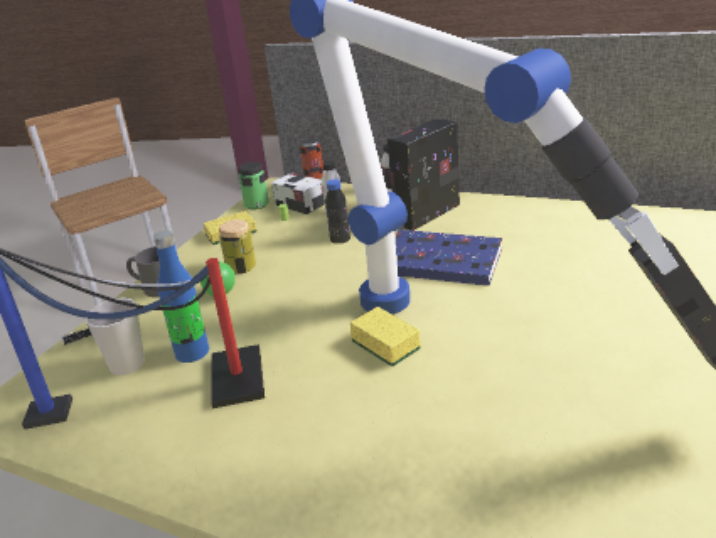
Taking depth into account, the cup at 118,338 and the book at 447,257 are 0.63 m apart.
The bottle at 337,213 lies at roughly 1.39 m from the camera.
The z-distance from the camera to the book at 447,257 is 1.29 m.
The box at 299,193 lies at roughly 1.55 m from the camera.
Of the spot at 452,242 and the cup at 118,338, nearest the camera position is the cup at 118,338.
